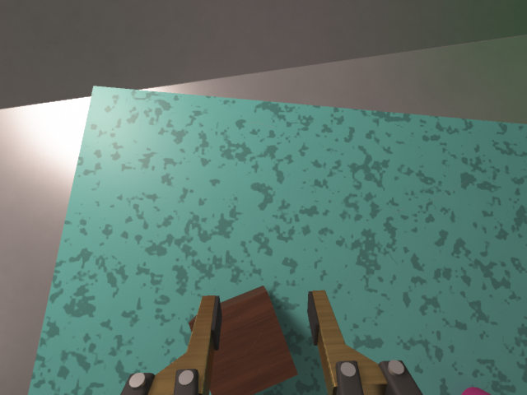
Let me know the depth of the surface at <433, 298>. 0.263m
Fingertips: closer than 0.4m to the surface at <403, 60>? yes
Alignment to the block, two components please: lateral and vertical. 0.008m left / 0.077m down
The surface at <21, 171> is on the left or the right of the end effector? left
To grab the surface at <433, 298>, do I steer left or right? right
